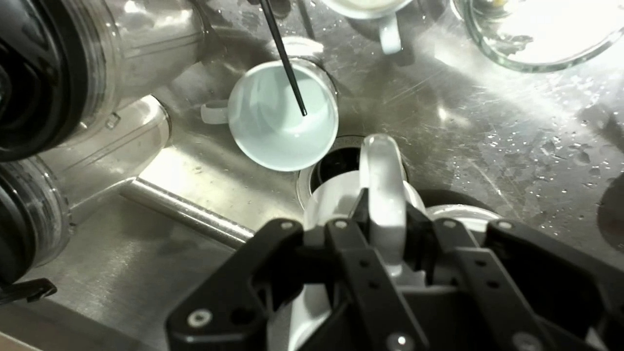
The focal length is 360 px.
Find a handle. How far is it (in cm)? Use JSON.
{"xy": [385, 190], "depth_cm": 14.6}
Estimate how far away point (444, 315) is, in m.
0.086
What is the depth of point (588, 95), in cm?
30.0
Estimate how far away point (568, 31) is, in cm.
28.1
